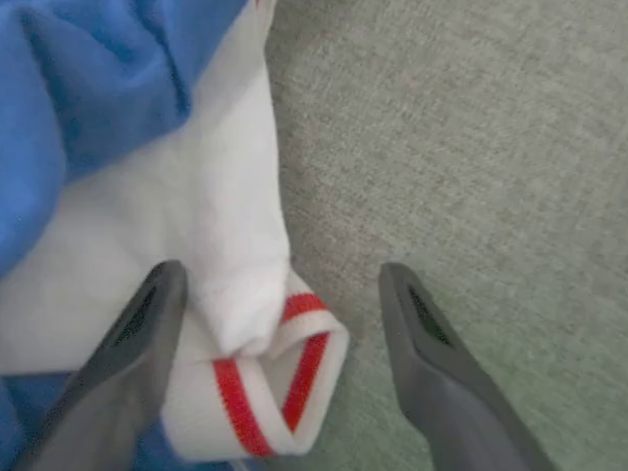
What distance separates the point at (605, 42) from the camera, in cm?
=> approx. 11.1 cm
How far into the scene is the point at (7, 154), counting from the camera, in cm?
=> approx. 6.3 cm
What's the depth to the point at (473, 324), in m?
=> approx. 0.106 m
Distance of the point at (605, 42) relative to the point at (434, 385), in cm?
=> approx. 8.4 cm
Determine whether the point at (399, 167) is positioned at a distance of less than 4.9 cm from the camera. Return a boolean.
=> false
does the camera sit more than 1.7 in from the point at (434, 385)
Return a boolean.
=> true
